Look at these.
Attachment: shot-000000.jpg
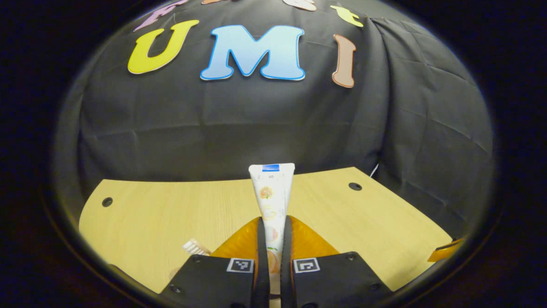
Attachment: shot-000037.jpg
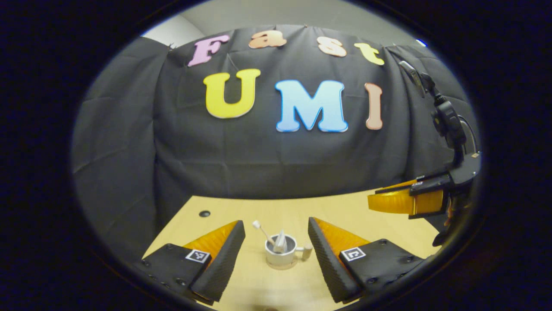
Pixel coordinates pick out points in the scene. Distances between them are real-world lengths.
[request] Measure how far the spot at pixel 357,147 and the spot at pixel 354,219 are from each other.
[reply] Going straight from the spot at pixel 357,147 to the spot at pixel 354,219 covers 48.1cm.
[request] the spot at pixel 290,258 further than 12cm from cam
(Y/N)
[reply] Y.
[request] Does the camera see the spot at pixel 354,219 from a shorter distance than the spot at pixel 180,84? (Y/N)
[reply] Y.
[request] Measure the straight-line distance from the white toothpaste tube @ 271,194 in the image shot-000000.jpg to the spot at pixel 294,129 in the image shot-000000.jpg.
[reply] Measured in 3D, the distance from the white toothpaste tube @ 271,194 in the image shot-000000.jpg to the spot at pixel 294,129 in the image shot-000000.jpg is 51.1cm.
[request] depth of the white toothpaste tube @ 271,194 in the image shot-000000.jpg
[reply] The white toothpaste tube @ 271,194 in the image shot-000000.jpg is at a depth of 11.8cm.
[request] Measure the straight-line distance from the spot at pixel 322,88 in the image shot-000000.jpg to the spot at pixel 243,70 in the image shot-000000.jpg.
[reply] Straight-line distance, the spot at pixel 322,88 in the image shot-000000.jpg to the spot at pixel 243,70 in the image shot-000000.jpg: 34.3cm.
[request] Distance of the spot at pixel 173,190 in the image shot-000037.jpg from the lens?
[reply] The scene depth at the spot at pixel 173,190 in the image shot-000037.jpg is 79.0cm.
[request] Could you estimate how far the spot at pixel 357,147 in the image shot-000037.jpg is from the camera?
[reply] The spot at pixel 357,147 in the image shot-000037.jpg has a depth from the camera of 73.3cm.
